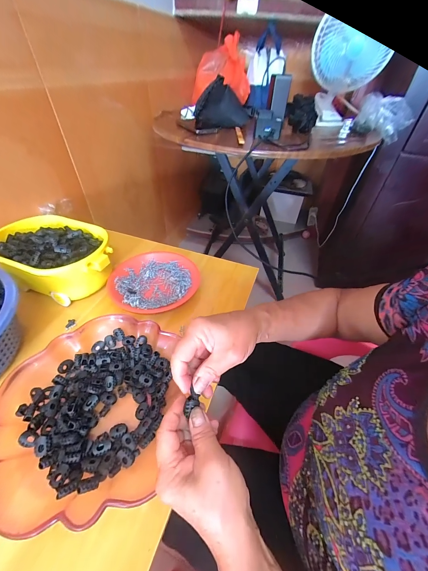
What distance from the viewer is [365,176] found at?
816 mm

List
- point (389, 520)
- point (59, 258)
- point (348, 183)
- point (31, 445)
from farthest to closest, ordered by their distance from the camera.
point (348, 183), point (59, 258), point (31, 445), point (389, 520)

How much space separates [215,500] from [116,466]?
15.9 cm

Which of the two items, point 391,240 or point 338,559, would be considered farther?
point 391,240

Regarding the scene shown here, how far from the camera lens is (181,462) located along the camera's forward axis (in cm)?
20.4

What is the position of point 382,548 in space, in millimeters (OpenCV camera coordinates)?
(119, 187, 164)

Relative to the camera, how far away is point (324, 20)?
543 mm

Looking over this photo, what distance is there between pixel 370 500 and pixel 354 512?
0.058 ft

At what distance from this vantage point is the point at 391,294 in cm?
27.1

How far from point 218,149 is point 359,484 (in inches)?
25.78

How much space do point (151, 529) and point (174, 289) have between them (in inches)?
14.48

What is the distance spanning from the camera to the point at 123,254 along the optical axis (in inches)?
25.55

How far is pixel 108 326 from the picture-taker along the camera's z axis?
395 mm

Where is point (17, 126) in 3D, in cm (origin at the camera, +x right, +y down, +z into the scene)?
(-46.4, -37.6, 54.7)

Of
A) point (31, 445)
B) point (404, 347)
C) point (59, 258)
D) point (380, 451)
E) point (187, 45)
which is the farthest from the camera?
point (187, 45)

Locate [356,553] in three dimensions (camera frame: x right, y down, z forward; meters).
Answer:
(0.107, 0.201, 0.173)

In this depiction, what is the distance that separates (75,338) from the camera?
37.4cm

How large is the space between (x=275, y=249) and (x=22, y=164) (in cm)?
118.6

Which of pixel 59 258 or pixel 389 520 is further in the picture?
pixel 59 258

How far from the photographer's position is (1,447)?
28.6cm

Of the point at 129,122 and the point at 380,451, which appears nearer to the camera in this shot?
the point at 380,451

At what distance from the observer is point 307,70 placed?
1.346 meters

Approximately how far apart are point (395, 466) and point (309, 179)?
4.830 ft
